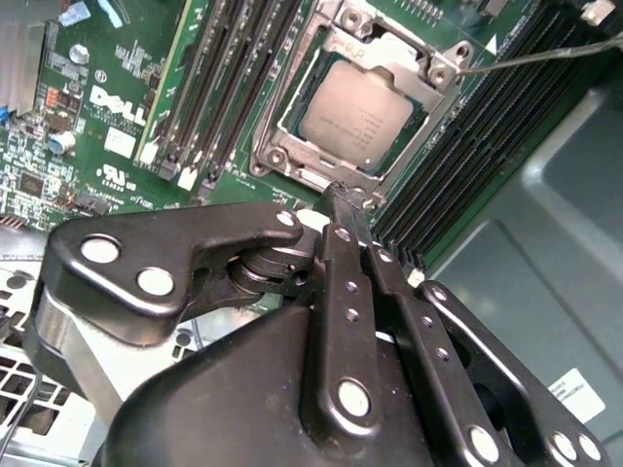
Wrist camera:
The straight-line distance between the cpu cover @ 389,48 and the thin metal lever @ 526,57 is 52 millimeters.
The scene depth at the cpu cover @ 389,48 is 160 millimeters.
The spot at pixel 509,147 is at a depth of 192 millimeters.
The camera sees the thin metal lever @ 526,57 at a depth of 138 millimeters.
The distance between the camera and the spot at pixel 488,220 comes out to 208 millimeters.
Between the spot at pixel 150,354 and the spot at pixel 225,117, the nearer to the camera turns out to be the spot at pixel 150,354.
